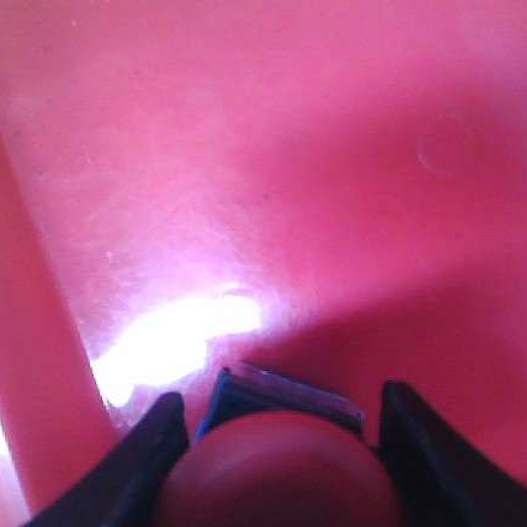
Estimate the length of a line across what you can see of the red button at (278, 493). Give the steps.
True size ~ 3.0 cm
Endpoints: (162, 493), (395, 493)
Size in the image = 395 - 162 = 233 px
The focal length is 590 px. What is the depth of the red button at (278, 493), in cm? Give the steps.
Depth = focal length * true size / size in the image = 590 * 3.0 / 233 = 7.6 cm
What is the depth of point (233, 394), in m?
0.113
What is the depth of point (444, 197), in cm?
16.3
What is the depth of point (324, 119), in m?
0.164
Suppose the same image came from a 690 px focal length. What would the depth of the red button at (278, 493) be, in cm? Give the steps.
Depth = focal length * true size / size in the image = 690 * 3.0 / 233 = 8.9 cm
